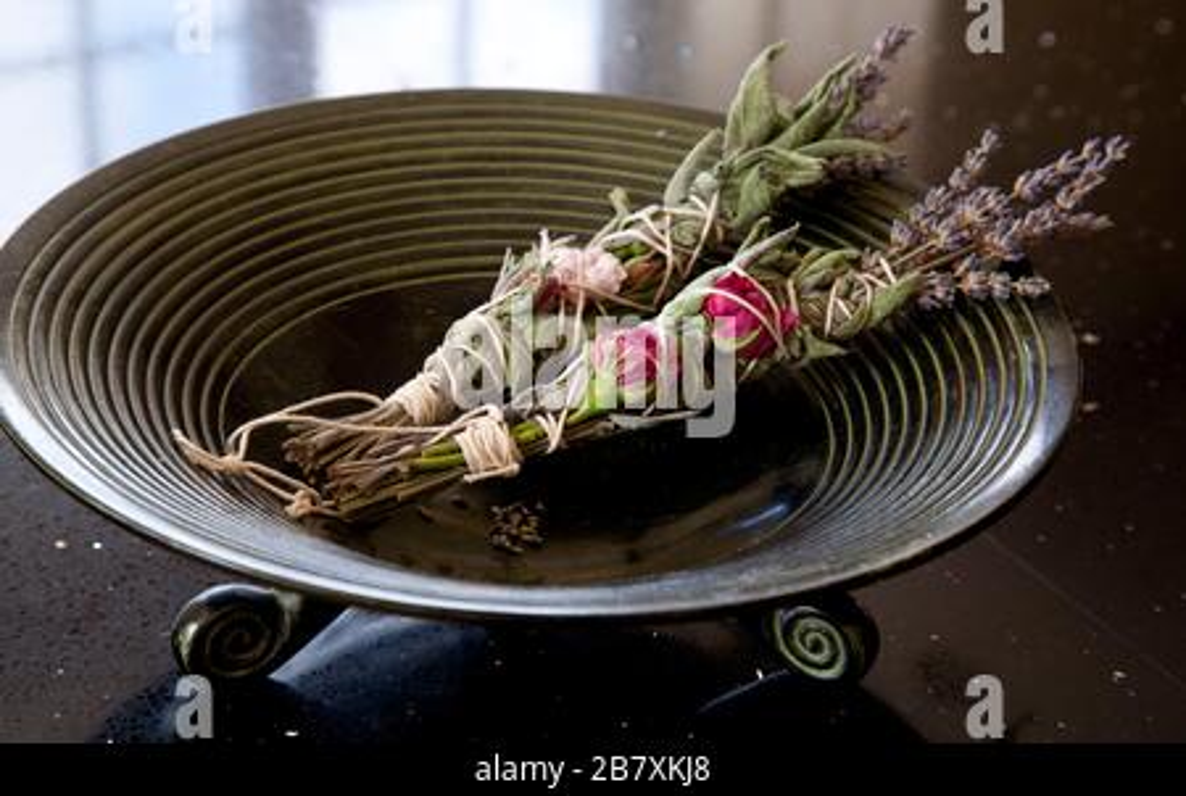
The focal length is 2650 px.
Q: Q: distance between the pink rose bud seen at (x=747, y=314) and the green sage leaf seen at (x=755, y=106) in meters?
A: My estimate is 0.084 m.
Q: The spot at pixel (x=1066, y=254) — depth in meters?
A: It's 0.937 m away.
Q: Could you check which is nearer to the camera, the green sage leaf seen at (x=755, y=106) or the spot at pixel (x=354, y=581)?
A: The spot at pixel (x=354, y=581), I think.
Q: Now find how far the spot at pixel (x=1066, y=254) is from the spot at pixel (x=589, y=288). Answer in meters.
A: Around 0.274 m.
